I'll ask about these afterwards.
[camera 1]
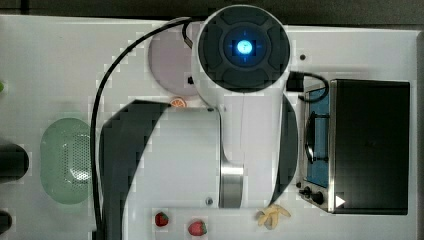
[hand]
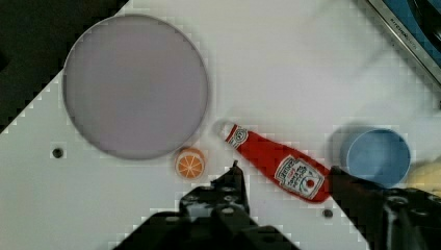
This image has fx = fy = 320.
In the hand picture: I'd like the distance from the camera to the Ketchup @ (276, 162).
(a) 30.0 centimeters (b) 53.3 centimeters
b
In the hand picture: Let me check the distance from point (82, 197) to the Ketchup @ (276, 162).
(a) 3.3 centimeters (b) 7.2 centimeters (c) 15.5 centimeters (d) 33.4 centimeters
d
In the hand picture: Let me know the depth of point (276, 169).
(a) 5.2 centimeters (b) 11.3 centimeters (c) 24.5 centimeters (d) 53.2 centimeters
d
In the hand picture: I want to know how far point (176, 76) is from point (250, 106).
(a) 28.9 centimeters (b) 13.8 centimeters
b
